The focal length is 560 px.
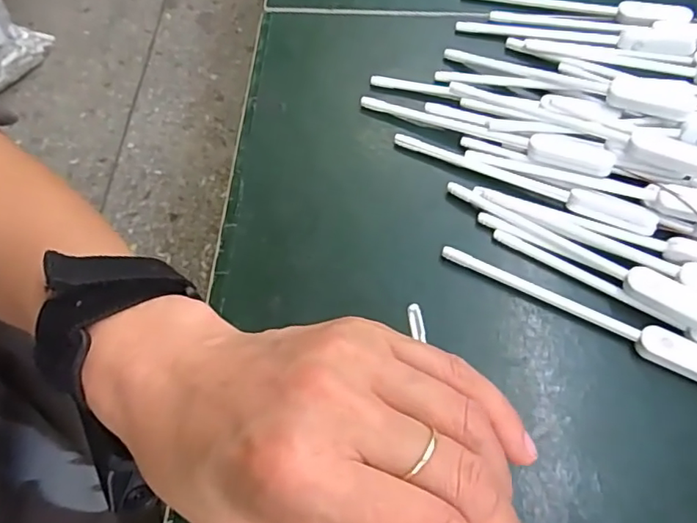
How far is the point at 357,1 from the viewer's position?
1.213ft

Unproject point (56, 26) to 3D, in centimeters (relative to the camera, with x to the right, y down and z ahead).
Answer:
(-71.1, -57.5, 140.7)

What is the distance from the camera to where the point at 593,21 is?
347mm

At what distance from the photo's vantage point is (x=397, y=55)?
0.354 m

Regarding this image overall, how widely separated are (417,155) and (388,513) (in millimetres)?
219

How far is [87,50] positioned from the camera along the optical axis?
1.368 meters

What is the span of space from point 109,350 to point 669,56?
342 millimetres

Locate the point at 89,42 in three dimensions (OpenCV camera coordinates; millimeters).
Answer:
(-620, -528, 1382)

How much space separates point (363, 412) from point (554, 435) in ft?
0.443

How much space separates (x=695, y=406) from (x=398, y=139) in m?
0.201

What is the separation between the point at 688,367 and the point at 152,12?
4.890ft

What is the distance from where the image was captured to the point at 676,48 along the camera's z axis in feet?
1.078

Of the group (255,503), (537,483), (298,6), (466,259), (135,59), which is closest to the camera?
(255,503)

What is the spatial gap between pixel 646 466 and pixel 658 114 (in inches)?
7.18

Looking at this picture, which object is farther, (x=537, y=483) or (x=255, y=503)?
(x=537, y=483)

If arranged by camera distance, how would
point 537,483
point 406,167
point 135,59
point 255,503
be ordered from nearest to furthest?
point 255,503 < point 537,483 < point 406,167 < point 135,59

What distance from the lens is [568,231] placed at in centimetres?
28.2

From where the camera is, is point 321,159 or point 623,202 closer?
point 623,202

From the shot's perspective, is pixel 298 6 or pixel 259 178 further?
pixel 298 6

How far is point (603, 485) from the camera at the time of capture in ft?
0.774

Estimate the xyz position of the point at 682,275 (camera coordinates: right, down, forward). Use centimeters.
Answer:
(15.8, 0.7, 25.5)

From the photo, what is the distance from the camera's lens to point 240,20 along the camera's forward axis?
4.528 feet

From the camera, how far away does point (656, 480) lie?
0.234 meters
